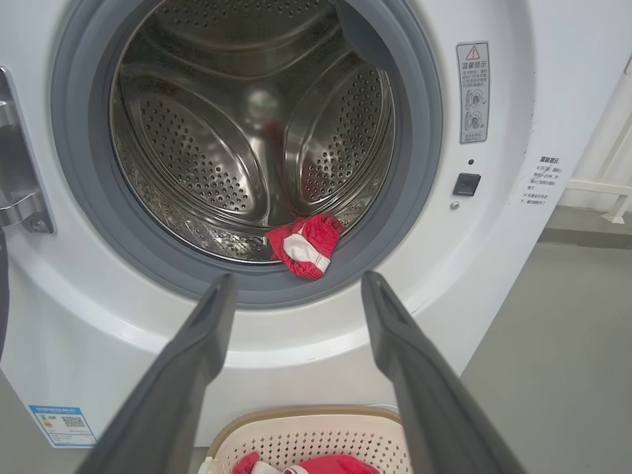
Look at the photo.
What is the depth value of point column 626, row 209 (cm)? 137.9
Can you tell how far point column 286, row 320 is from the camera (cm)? 37.9
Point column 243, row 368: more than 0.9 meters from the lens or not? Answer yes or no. No.
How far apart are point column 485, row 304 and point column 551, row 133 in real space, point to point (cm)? 19.8
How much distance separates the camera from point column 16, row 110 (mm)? 219
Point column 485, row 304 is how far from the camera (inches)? 15.1
